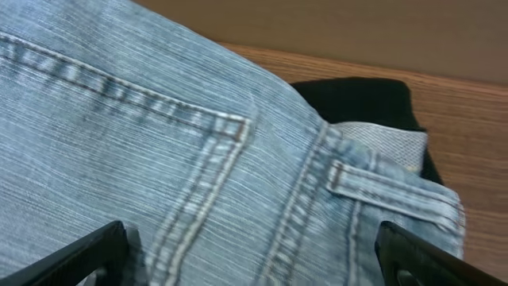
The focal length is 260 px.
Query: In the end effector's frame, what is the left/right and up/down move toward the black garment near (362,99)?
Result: Right 2.4 inches and up 1.2 inches.
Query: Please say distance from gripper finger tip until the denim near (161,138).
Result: Approximately 2.2 inches.
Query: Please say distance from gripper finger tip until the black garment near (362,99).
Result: Approximately 3.8 inches.
